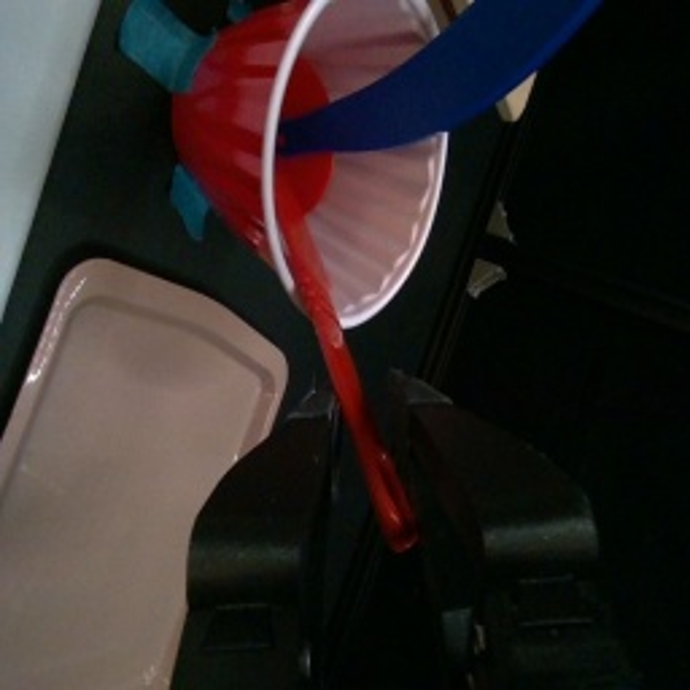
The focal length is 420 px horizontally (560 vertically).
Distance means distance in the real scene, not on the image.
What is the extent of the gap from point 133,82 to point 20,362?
0.11m

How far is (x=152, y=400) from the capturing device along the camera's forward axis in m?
0.23

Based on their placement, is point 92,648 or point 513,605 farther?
point 92,648

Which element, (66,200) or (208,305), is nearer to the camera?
(66,200)

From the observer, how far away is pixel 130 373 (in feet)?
0.73

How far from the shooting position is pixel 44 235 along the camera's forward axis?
18.3 cm

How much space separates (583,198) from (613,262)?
0.06 meters

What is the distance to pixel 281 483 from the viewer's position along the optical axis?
0.09 m

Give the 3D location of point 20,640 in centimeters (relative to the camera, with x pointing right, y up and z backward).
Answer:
(-16.2, -11.0, -20.9)

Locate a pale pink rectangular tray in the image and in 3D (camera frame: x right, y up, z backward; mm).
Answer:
(122, 405), at (-118, -24, -224)

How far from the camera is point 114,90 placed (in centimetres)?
19.0

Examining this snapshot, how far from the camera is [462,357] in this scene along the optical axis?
461 mm

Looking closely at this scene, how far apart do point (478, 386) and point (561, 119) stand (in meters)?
0.23

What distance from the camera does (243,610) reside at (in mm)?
70

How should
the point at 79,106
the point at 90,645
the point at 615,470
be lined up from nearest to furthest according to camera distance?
1. the point at 79,106
2. the point at 90,645
3. the point at 615,470

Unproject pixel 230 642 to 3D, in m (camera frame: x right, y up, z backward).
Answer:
(-0.018, -0.036, -0.068)

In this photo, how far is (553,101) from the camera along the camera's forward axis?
0.44m

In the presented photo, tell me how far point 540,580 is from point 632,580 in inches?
14.30

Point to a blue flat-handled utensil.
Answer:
[432,87]
